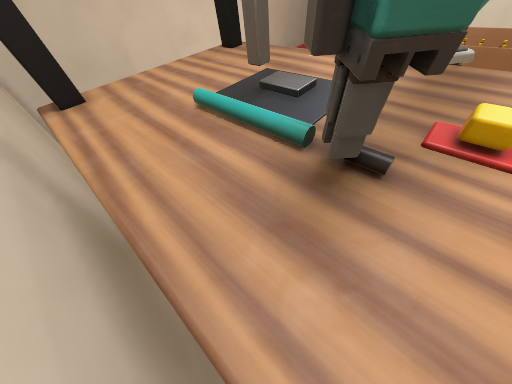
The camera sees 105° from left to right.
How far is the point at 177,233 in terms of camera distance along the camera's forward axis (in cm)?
18.0

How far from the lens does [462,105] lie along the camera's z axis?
10.96 inches

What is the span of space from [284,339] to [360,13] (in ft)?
0.637

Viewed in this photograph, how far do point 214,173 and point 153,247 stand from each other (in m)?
0.100

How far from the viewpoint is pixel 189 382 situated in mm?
354

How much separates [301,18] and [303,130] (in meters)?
3.368

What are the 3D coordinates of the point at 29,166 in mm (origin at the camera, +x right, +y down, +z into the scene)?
(-573, -64, 495)

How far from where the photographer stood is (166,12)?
155.3 cm

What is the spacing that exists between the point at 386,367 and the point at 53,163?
3.625 ft

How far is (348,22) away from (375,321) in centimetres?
18.6

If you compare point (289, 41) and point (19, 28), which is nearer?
point (19, 28)

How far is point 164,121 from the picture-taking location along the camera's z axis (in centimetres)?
32.9

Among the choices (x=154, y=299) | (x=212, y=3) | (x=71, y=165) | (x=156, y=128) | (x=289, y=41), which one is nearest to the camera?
(x=156, y=128)

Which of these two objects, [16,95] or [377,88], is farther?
[16,95]

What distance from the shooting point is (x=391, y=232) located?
16.2cm

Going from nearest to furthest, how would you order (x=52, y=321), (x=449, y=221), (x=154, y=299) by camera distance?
(x=449, y=221)
(x=52, y=321)
(x=154, y=299)

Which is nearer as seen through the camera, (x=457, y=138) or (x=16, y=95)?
(x=457, y=138)

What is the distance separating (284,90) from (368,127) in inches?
8.71

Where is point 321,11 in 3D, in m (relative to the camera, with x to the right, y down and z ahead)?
(0.038, -0.106, 0.115)

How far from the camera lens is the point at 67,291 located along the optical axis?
0.253 meters

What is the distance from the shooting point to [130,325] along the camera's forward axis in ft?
1.072

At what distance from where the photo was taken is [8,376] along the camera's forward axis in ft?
0.436

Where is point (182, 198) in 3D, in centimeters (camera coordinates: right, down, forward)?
(-7.8, 0.7, 20.9)
